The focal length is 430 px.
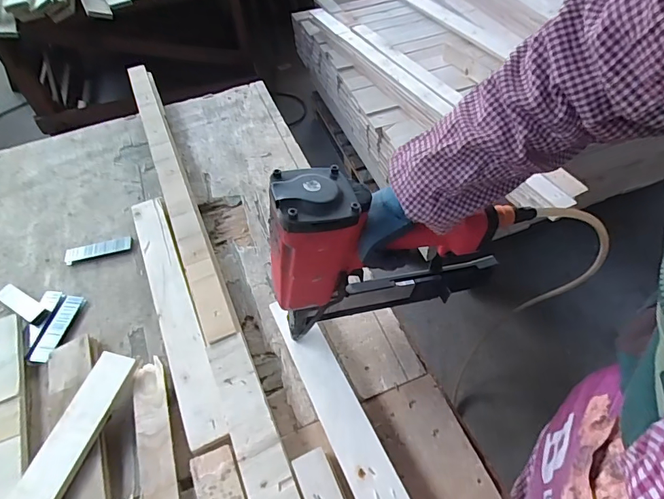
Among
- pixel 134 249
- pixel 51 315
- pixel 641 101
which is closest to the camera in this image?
pixel 641 101

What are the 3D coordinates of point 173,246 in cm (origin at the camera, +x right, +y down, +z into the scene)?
(-25.3, -0.5, 69.2)

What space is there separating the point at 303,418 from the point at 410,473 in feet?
0.457

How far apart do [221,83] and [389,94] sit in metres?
0.863

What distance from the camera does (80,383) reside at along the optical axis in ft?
1.834

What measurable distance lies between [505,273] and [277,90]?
137.7cm

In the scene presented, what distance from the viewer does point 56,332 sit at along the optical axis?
0.619 meters

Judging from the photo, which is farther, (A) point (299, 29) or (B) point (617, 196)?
(A) point (299, 29)

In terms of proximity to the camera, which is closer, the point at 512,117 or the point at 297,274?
the point at 512,117

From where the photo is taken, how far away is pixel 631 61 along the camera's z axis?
26.6 centimetres

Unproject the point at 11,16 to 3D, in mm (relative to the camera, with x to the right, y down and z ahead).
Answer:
(-945, -687, 1281)

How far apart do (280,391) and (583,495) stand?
0.364 metres

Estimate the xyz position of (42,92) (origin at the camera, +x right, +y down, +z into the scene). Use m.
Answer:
(-1.116, -0.604, 1.671)

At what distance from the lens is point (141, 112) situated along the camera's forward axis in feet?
2.966

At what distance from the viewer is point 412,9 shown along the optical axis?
5.529 feet

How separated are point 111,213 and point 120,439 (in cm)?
40.3

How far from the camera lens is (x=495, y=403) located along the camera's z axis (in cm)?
113.2

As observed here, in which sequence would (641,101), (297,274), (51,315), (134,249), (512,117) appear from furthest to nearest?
(134,249) > (51,315) > (297,274) > (512,117) > (641,101)

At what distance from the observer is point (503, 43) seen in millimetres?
1402

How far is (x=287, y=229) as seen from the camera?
37.7 centimetres

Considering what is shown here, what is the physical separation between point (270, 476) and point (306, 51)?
155.3 centimetres

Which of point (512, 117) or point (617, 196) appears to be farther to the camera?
point (617, 196)

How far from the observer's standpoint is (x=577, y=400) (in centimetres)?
33.9
